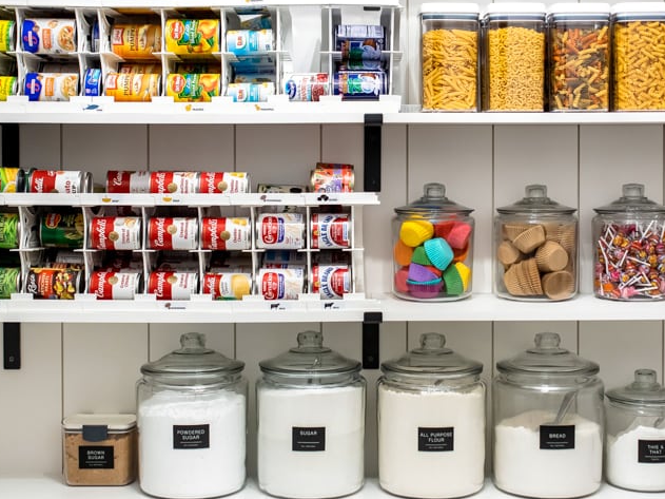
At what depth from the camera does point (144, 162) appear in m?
2.25

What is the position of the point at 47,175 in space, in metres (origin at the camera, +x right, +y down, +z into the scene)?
(-0.62, -0.16, 2.02)

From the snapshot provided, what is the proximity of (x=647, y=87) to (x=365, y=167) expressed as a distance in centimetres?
68

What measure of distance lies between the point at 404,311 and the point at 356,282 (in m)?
0.13

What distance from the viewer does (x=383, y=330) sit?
2.26 meters

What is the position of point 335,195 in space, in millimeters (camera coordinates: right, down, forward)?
(8, -117, 1963)

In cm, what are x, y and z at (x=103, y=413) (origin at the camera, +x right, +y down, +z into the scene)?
(-56, 40, 229)

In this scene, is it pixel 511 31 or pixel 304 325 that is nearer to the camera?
pixel 511 31

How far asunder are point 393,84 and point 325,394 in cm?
69

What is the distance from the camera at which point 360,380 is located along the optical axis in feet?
6.81

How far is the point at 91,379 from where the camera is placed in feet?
7.54

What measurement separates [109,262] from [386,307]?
638 millimetres

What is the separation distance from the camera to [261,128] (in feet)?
7.26

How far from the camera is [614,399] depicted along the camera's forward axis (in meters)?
2.07

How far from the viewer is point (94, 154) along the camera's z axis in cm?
225

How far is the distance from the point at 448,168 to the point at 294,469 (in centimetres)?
80

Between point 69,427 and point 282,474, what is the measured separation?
0.52 meters

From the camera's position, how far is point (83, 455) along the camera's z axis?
215cm

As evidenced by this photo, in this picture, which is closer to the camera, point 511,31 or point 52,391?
point 511,31

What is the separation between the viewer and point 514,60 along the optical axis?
1924 mm
